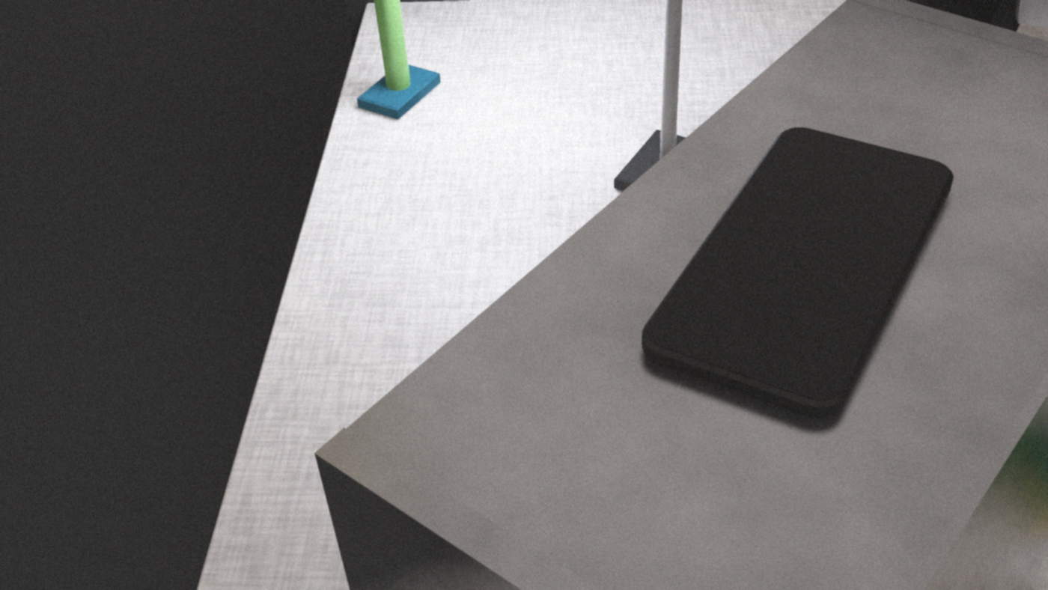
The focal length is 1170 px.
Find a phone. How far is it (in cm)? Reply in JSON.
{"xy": [801, 271], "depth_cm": 44.0}
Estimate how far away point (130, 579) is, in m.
1.60
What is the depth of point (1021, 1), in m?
1.15
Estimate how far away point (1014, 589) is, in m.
0.65
